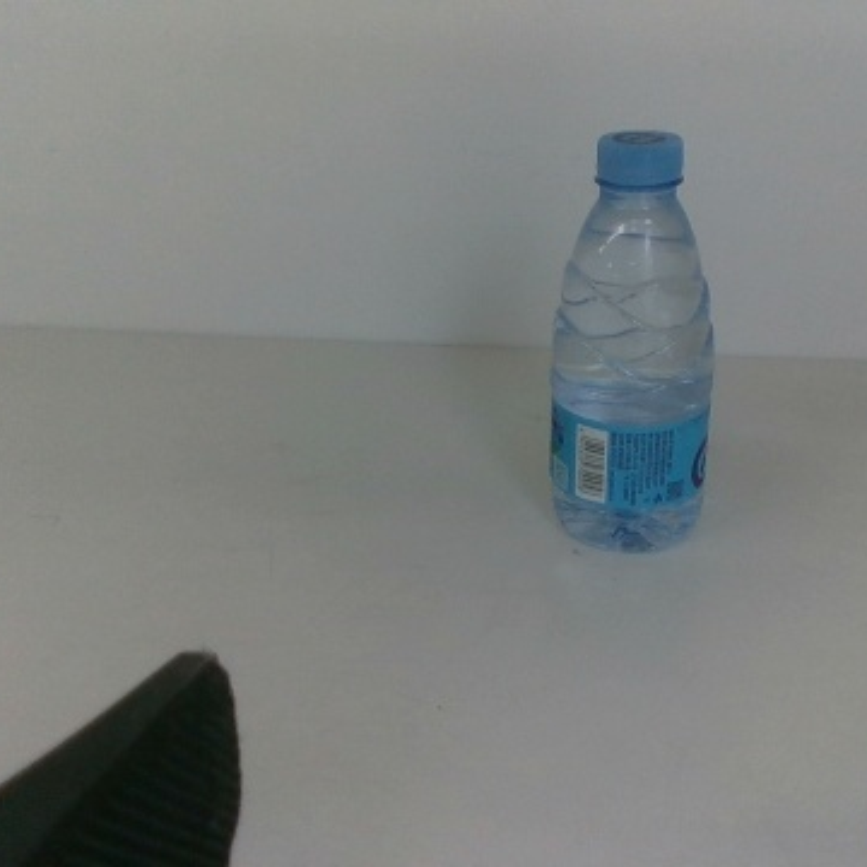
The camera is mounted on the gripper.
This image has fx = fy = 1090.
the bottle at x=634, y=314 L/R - right
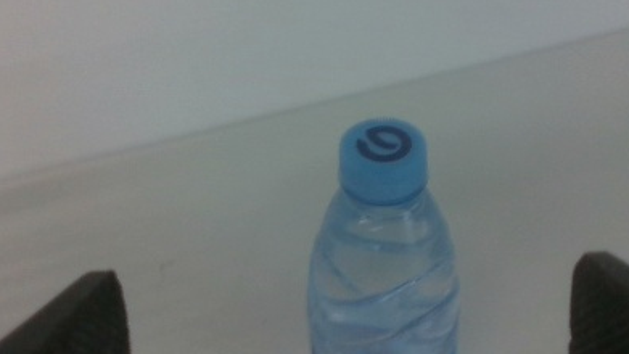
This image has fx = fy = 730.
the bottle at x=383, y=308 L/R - right
